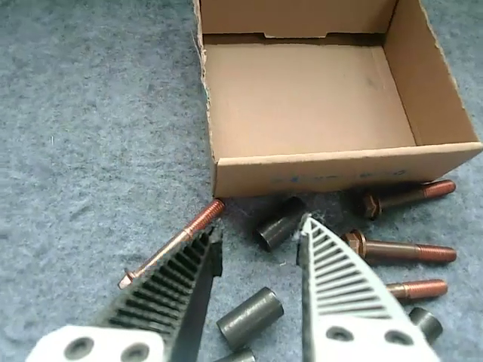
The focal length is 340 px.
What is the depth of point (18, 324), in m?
0.180
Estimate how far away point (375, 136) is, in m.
0.246
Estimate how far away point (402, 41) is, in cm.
26.1
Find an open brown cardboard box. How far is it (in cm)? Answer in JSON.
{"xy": [332, 169], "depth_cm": 19.1}
